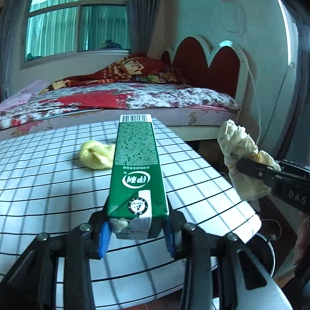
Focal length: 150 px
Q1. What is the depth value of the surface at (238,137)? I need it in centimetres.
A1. 15.9 cm

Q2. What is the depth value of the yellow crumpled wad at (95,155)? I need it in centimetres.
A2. 25.8 cm

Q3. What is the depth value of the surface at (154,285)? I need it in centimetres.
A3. 11.6 cm

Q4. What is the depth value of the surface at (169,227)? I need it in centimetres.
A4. 8.1 cm

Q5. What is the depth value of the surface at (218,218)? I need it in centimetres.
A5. 20.3 cm

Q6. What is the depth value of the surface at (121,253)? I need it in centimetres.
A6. 14.7 cm

